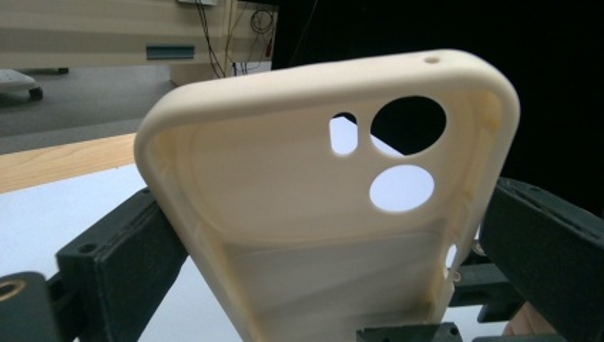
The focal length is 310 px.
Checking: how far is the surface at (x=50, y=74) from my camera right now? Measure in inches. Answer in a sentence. Along the camera's viewing axis, the surface at (x=50, y=74) is 67.0 inches out.
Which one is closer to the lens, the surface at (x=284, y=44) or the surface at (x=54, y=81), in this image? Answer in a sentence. In the depth comparison of the surface at (x=284, y=44) and the surface at (x=54, y=81), the closer one is the surface at (x=284, y=44).
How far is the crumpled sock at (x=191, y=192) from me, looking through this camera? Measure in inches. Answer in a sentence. I don't see a crumpled sock.
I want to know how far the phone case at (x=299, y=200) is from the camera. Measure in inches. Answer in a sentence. The distance between the lens and the phone case at (x=299, y=200) is 3.3 inches.
